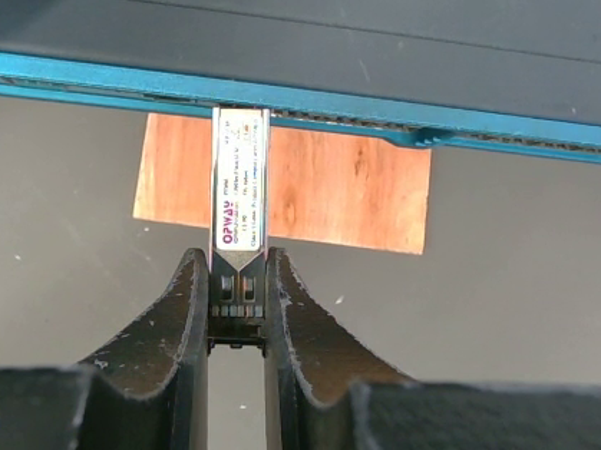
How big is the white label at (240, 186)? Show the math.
True size: about 3.2 cm
Edges: (238, 249), (243, 109)
Size in the image = sqrt((243 - 238)^2 + (249 - 109)^2) = 140 px
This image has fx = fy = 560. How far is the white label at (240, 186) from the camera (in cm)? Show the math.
Depth = focal length * true size / size in the image = 560 * 3.2 / 140 = 12.8 cm
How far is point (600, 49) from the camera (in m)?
0.14
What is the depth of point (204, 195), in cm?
41.7
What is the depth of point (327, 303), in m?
0.43
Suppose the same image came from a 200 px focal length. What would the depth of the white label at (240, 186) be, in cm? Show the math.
Depth = focal length * true size / size in the image = 200 * 3.2 / 140 = 4.6 cm
